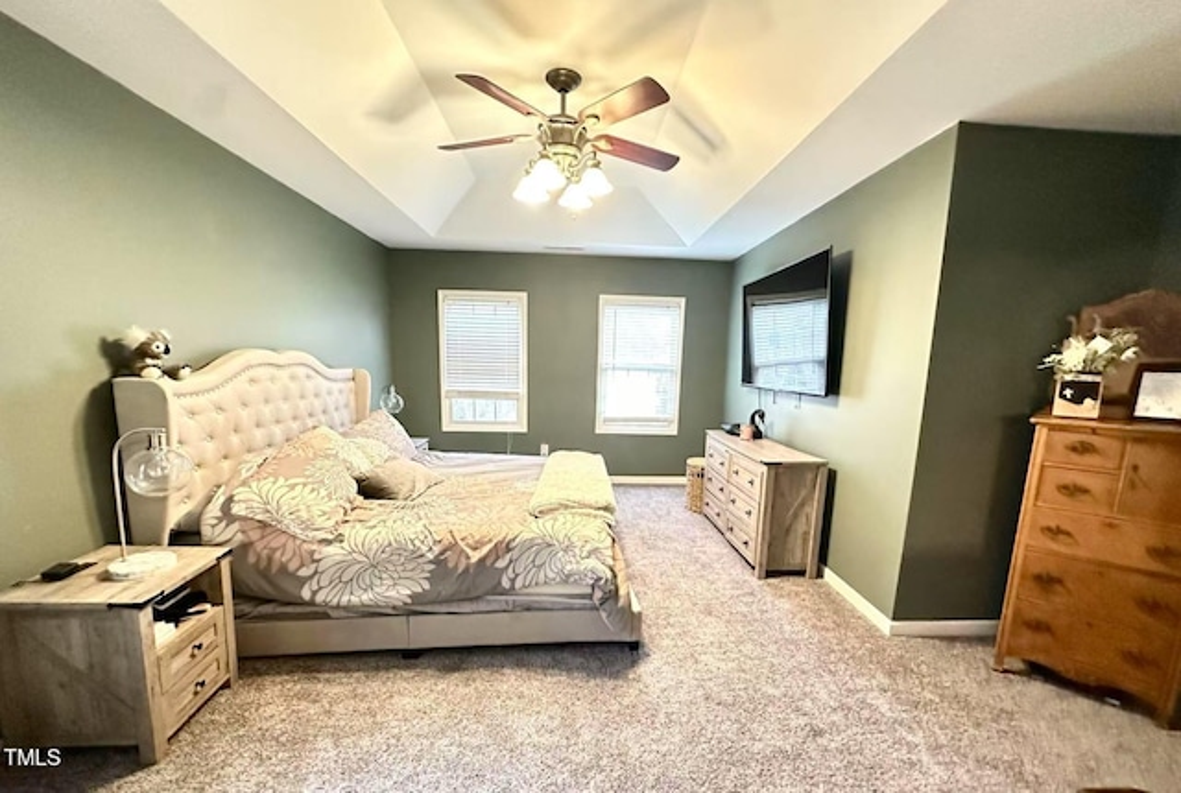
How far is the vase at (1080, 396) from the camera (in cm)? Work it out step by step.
Endpoints: (1053, 395), (1102, 395)
Physical span ≈ 21.8 cm
Span in the image = 1102 - 1053 = 49 px
Focal length ≈ 450 px
Depth = focal length * physical span / span in the image = 450 * 21.8 / 49 = 200.2 cm
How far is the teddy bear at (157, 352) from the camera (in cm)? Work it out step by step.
Endpoints: (115, 339), (191, 373)
Physical span ≈ 35.3 cm
Span in the image = sqrt((191 - 115)^2 + (373 - 339)^2) = 83 px
Depth = focal length * physical span / span in the image = 450 * 35.3 / 83 = 191.4 cm
